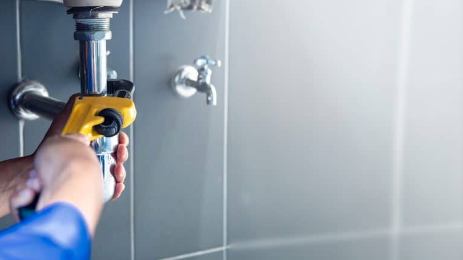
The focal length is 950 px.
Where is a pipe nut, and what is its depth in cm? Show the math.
Location: (93, 36)
Endpoints: (74, 36), (112, 34)
Apparent span = √((112 - 74)² + (36 - 34)²) = 38 px
True span ≈ 4.6 cm
Distance from the camera = focal length × true span / apparent span = 950 × 4.6 / 38 = 115.0 cm
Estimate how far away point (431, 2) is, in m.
1.475
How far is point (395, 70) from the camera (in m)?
1.511
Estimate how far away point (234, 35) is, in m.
1.497
